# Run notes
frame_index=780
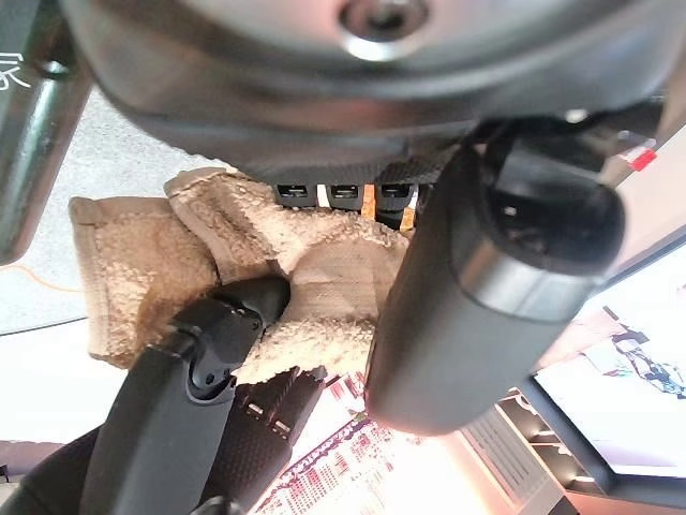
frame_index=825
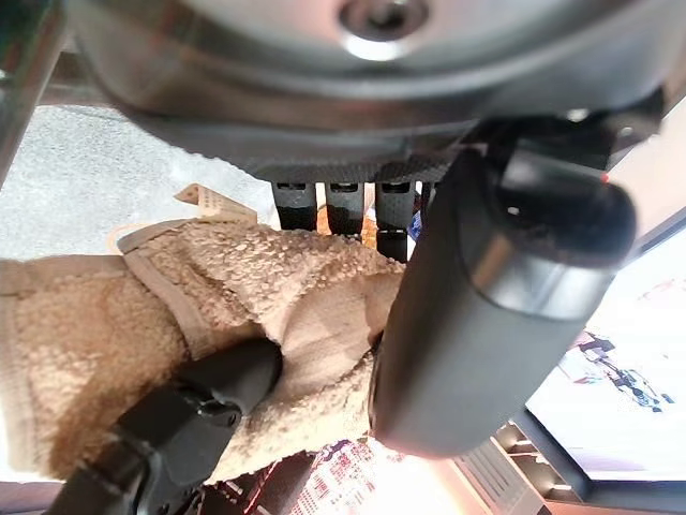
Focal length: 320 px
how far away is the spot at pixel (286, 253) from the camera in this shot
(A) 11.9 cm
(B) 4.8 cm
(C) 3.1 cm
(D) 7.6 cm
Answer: (A) 11.9 cm
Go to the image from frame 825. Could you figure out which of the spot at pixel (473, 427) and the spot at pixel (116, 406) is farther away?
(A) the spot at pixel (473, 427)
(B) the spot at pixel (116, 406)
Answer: (B) the spot at pixel (116, 406)
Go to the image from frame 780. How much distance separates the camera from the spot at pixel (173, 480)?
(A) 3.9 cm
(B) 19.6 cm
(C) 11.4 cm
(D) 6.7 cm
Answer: (C) 11.4 cm
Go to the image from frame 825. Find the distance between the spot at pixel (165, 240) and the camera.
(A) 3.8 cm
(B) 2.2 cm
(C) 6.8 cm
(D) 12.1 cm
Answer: (D) 12.1 cm
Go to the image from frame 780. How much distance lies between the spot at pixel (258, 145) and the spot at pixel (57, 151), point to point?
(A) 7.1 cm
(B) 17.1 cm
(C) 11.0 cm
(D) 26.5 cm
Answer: (D) 26.5 cm
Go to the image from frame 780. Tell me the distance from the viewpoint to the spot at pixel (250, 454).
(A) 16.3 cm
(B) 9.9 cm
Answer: (A) 16.3 cm
